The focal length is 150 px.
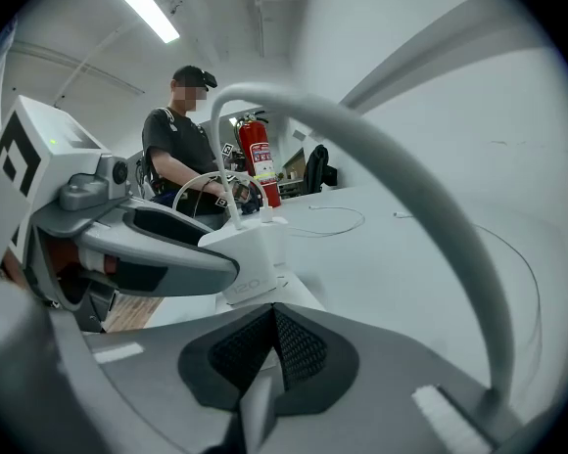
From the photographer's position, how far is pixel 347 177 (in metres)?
1.681

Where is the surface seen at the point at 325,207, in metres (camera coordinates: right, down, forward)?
(0.151, -0.070, 0.523)

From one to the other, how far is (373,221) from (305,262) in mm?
219

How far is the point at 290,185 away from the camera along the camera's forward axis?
13.865 ft

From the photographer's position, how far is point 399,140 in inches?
30.70

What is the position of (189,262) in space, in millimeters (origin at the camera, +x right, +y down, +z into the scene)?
(-54, 20, 74)

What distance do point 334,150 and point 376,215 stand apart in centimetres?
185.6

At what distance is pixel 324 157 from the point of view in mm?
1592

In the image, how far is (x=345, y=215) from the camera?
40.4 cm

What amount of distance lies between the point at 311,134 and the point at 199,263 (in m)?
2.763

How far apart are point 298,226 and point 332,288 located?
24.3 centimetres

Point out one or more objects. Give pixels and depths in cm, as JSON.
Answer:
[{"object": "charger", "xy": [248, 262], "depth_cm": 11.5}]

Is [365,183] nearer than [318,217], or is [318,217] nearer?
[318,217]

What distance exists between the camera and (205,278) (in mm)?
82

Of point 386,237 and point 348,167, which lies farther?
point 348,167

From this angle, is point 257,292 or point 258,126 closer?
point 257,292

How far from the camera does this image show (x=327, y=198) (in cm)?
69.4

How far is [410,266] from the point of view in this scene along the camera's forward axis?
161 mm
